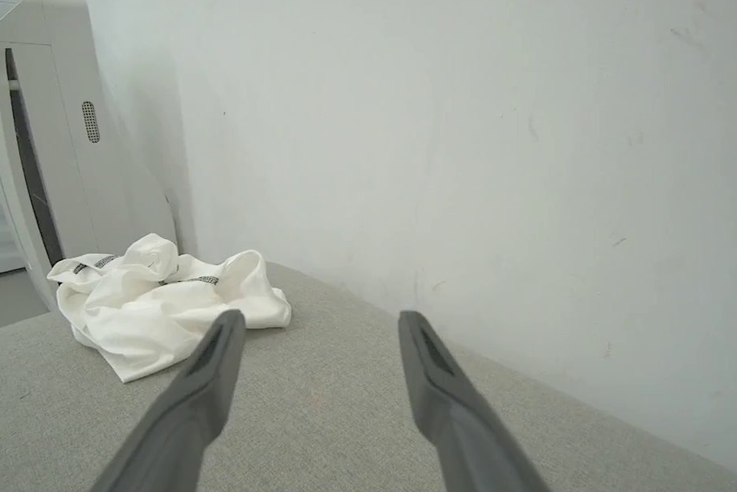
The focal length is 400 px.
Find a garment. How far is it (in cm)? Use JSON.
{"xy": [137, 310], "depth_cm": 37.9}
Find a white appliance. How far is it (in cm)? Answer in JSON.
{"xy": [84, 203], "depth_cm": 91.7}
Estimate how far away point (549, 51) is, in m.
0.41
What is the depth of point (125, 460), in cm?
6.7
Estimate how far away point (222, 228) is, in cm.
102.2
